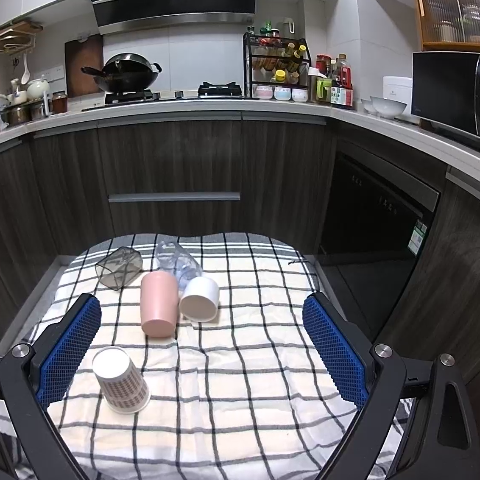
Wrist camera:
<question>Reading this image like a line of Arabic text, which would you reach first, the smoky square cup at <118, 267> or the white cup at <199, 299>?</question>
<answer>the white cup</answer>
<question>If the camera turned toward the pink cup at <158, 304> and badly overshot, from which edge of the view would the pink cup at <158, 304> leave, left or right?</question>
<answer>right</answer>
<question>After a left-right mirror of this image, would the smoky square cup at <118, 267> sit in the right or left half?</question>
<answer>right</answer>
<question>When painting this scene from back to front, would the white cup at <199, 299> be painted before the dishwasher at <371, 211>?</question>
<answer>no</answer>
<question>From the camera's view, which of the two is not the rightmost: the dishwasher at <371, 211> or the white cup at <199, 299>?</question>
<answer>the white cup</answer>
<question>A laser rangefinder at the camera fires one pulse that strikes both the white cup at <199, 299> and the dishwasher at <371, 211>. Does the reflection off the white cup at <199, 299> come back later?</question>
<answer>no</answer>
